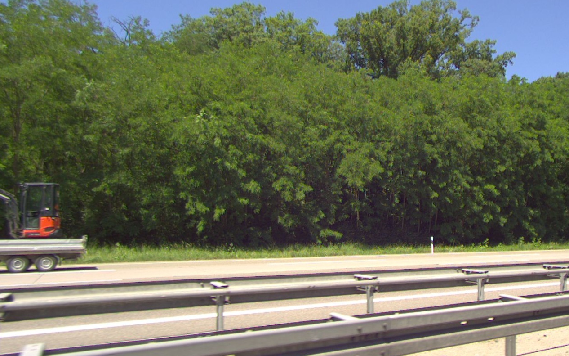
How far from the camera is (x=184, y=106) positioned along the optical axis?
30.7 meters

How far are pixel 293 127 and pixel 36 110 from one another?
1421 centimetres

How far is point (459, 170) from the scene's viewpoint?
32698 millimetres

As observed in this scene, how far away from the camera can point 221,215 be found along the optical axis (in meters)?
30.6

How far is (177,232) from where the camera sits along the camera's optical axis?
1183 inches

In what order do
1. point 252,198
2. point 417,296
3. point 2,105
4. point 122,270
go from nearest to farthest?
point 417,296
point 122,270
point 2,105
point 252,198

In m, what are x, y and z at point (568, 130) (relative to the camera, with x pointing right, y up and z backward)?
(26.47, 4.32, -38.76)

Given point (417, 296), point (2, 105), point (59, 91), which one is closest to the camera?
point (417, 296)

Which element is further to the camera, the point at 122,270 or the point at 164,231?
the point at 164,231

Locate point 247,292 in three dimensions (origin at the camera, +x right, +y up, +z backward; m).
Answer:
(-0.44, -1.34, -5.41)

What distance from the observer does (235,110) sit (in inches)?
1068

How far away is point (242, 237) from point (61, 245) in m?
15.4

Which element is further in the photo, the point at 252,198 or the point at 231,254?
the point at 252,198

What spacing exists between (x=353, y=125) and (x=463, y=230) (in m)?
15.7

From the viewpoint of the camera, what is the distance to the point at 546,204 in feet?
140

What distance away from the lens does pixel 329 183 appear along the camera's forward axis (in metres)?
37.9

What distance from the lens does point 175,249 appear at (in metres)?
24.2

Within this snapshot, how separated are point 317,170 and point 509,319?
27416 mm

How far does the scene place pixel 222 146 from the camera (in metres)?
27.3

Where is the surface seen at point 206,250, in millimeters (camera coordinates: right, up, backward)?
(-4108, -3791, -24339)

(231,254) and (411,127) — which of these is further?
(411,127)

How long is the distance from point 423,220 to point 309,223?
11.9 m

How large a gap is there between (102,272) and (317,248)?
48.2 ft
